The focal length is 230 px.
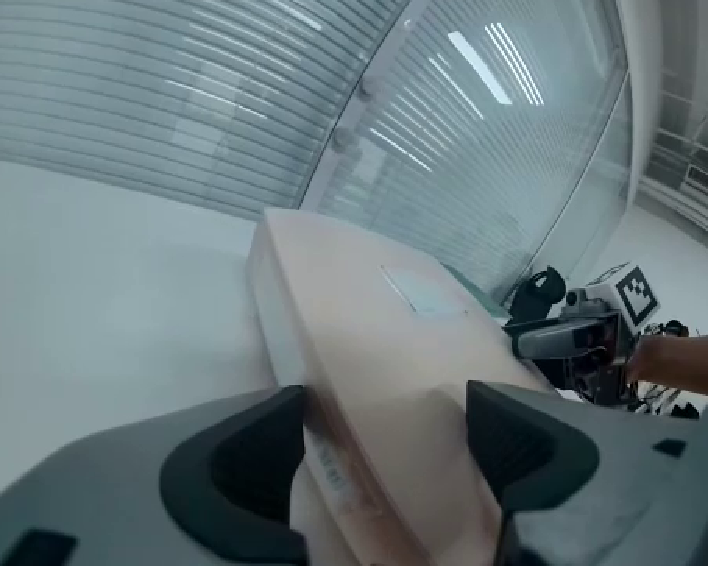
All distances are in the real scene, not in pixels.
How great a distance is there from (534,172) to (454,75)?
489 mm

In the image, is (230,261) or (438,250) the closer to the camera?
(230,261)

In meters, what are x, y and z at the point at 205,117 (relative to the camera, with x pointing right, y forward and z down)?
(-0.230, 0.283, -0.240)

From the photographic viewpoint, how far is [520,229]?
0.773 m

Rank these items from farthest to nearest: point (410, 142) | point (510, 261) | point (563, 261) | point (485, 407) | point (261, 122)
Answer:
point (563, 261) → point (510, 261) → point (410, 142) → point (261, 122) → point (485, 407)

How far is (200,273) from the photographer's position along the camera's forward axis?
23.3 centimetres

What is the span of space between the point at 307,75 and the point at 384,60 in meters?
0.129

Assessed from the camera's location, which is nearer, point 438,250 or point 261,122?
point 261,122

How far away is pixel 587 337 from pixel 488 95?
0.577m

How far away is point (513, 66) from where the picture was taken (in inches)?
14.63

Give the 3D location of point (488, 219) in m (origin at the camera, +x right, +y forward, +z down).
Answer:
(0.430, 0.663, -0.206)

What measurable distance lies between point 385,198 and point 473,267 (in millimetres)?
479

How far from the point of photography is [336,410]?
75mm

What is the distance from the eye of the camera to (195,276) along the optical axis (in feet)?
0.742

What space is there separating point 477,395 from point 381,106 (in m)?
0.468

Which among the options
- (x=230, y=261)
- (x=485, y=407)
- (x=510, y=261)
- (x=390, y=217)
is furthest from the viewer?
(x=510, y=261)

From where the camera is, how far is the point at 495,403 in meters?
0.064

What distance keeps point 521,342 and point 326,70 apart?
46.5 cm

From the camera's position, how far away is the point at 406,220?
1.787 ft

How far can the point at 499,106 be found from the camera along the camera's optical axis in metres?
0.436

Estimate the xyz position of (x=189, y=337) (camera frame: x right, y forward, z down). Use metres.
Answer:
(-0.129, 0.168, 0.043)

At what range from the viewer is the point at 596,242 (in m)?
1.466

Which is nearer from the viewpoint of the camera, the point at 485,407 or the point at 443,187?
the point at 485,407
